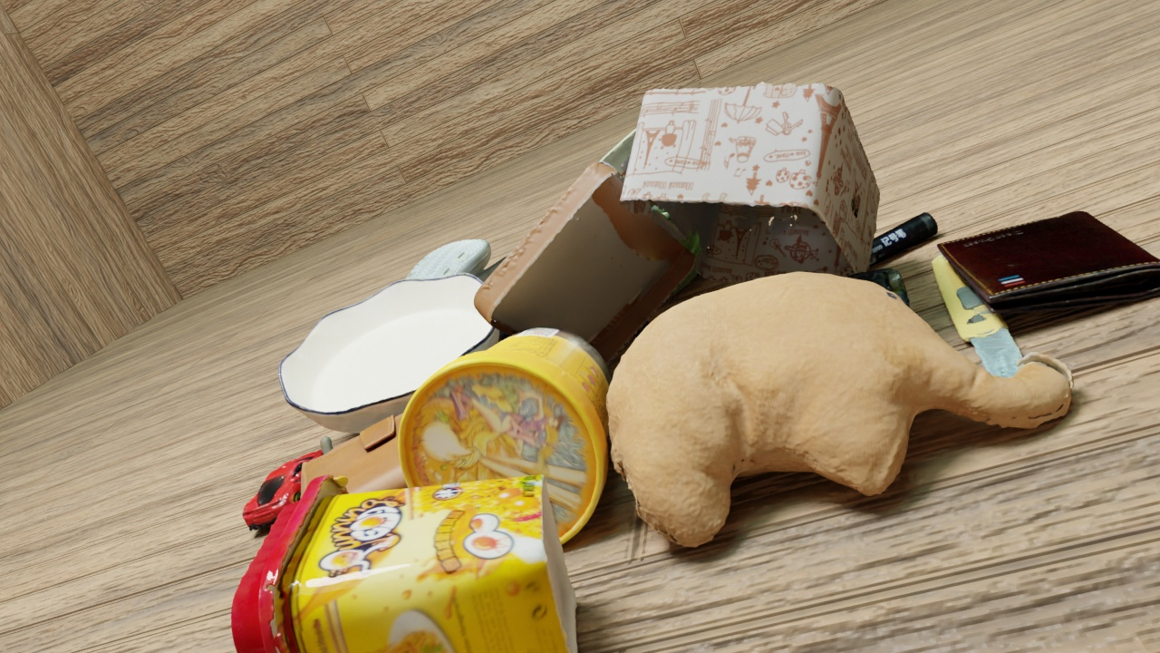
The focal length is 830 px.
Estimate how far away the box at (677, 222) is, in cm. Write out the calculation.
Opposite edges: (475, 304), (871, 165)
True size across the view ≈ 29.4 cm
Apparent size = √((871 - 475)² + (304 - 165)²) = 420 px
Distance = focal length · true size / apparent size = 830 · 29.4 / 420 = 58.1 cm
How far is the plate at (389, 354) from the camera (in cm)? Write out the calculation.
Opposite edges: (279, 380), (482, 283)
True size across the view ≈ 20.1 cm
Apparent size = √((482 - 279)² + (380 - 283)²) = 225 px
Distance = focal length · true size / apparent size = 830 · 20.1 / 225 = 74.1 cm
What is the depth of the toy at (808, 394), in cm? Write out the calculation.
Opposite edges: (629, 485), (1061, 362)
True size across the view ≈ 23.1 cm
Apparent size = √((1061 - 629)² + (485 - 362)²) = 449 px
Distance = focal length · true size / apparent size = 830 · 23.1 / 449 = 42.7 cm
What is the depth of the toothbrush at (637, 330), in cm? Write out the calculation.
Opposite edges: (492, 325), (649, 322)
True size across the view ≈ 14.4 cm
Apparent size = √((649 - 492)² + (325 - 322)²) = 157 px
Distance = focal length · true size / apparent size = 830 · 14.4 / 157 = 76.1 cm
